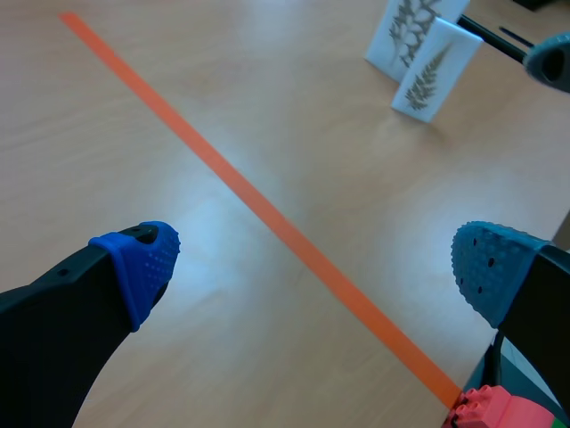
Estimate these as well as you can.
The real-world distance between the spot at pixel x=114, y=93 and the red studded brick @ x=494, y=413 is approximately 44.1cm.
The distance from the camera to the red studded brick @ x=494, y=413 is 23.3cm.
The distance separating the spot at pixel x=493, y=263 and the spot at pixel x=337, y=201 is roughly 25.9cm.
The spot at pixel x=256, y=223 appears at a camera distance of 31.5cm.
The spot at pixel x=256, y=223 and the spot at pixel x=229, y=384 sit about 13.4cm from each other.
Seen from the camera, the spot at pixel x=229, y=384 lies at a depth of 23.8cm.
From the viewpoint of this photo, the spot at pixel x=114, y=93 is 37.0cm away.
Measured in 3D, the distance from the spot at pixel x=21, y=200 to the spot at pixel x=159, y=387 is 19.1cm.
